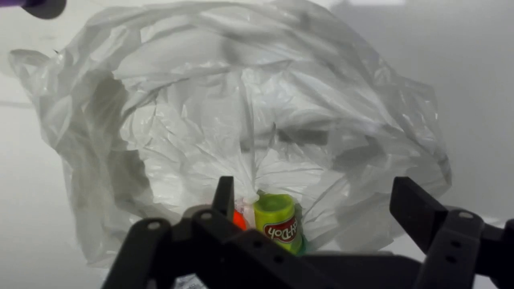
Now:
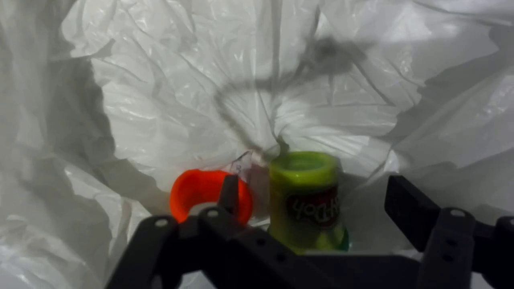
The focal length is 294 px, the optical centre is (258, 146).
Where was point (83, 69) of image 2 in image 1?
[132, 153]
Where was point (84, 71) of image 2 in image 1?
[132, 153]
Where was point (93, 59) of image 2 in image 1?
[139, 148]
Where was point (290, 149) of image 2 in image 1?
[266, 194]
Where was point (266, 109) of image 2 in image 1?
[249, 173]
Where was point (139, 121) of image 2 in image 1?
[168, 180]
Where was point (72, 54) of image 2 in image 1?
[127, 148]
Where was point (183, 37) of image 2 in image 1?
[196, 136]
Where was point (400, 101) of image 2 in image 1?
[327, 168]
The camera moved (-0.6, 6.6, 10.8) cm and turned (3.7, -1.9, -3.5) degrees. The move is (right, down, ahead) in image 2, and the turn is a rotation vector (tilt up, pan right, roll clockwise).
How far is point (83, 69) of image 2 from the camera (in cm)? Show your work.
Same point in image 1: (132, 153)
Lens distortion: small
Without the rotation = (132, 153) rotated by (-3.7, 1.9, 3.5) degrees = (142, 164)
Parallax in y = 164 - 69 = 95 px
Pixels from centre = 164 - 146 = 18 px
Depth = (focal length * move down - pixels from centre * move ahead) / parallax = (294 * 6.6 - 18 * 10.8) / 95 = (1940.4 - 194.4) / 95 = 1746 / 95 = 18.4 cm
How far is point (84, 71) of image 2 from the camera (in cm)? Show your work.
Same point in image 1: (132, 153)
Lens distortion: small
Without the rotation = (132, 153) rotated by (-3.7, 1.9, 3.5) degrees = (142, 164)
Parallax in y = 164 - 71 = 93 px
Pixels from centre = 164 - 146 = 18 px
Depth = (focal length * move down - pixels from centre * move ahead) / parallax = (294 * 6.6 - 18 * 10.8) / 93 = (1940.4 - 194.4) / 93 = 1746 / 93 = 18.8 cm
